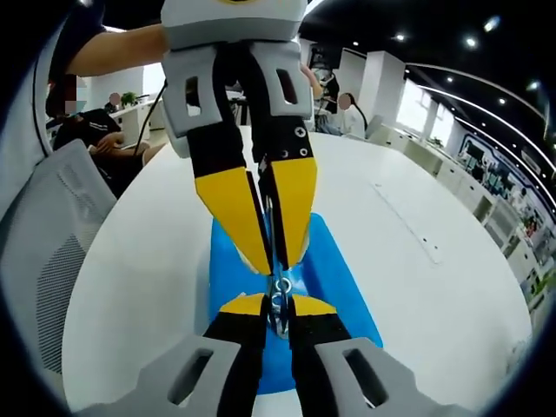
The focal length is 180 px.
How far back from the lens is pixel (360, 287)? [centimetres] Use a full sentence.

From the lens, pixel (360, 287) is about 20.0 centimetres away.

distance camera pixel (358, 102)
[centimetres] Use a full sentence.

The depth of pixel (358, 102) is 350.3 centimetres.

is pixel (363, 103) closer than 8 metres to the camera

yes

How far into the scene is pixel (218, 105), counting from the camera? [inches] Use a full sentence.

Looking through the camera, pixel (218, 105) is about 2.8 inches away.

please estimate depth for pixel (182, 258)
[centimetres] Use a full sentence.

The z-distance from the camera to pixel (182, 258) is 19.6 centimetres.

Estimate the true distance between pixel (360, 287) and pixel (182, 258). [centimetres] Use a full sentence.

Taking depth into account, pixel (360, 287) and pixel (182, 258) are 22.3 centimetres apart.

